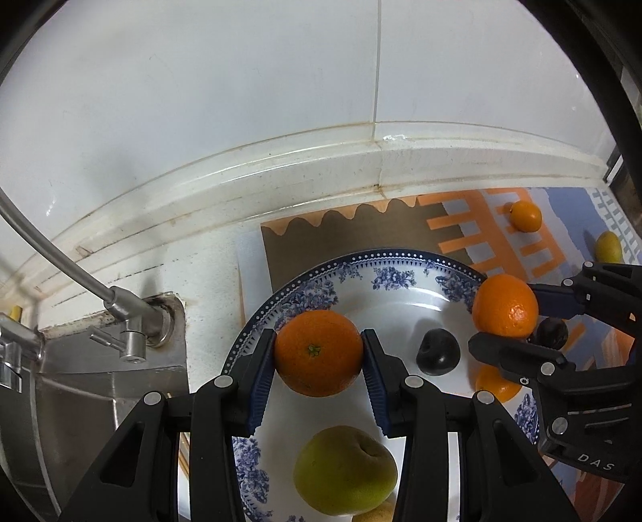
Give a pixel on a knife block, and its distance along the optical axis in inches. I don't see the knife block anywhere in the frame.
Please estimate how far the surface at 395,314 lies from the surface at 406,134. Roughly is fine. 6 in
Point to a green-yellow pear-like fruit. 345,470
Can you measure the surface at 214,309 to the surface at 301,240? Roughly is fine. 3 in
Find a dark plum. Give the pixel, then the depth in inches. 437,352, 5 in
